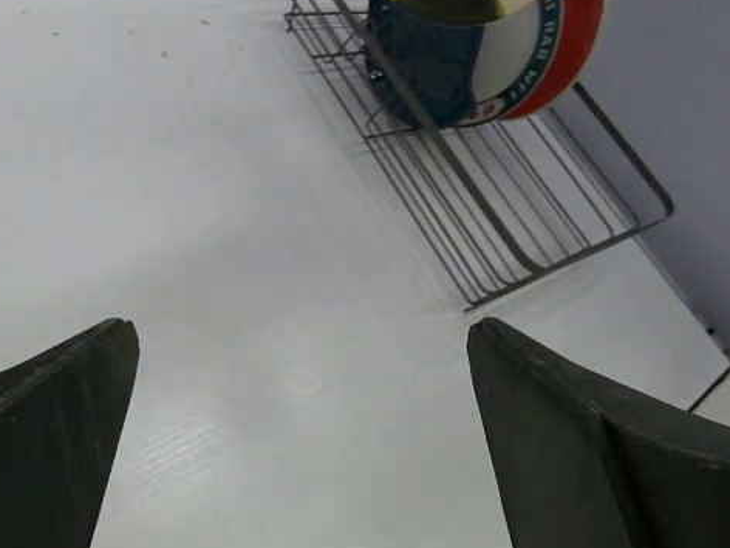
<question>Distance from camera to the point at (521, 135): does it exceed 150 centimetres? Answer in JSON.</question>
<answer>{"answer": false}</answer>
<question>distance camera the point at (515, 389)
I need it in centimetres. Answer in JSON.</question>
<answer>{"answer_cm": 11.7}</answer>
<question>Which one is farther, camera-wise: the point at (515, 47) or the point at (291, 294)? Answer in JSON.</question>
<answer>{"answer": "point at (515, 47)"}</answer>
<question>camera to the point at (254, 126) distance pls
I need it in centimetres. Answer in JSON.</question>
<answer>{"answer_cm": 56.0}</answer>
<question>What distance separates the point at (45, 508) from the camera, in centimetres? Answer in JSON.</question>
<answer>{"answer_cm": 10.0}</answer>
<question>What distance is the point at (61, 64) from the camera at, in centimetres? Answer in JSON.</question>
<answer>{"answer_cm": 49.1}</answer>
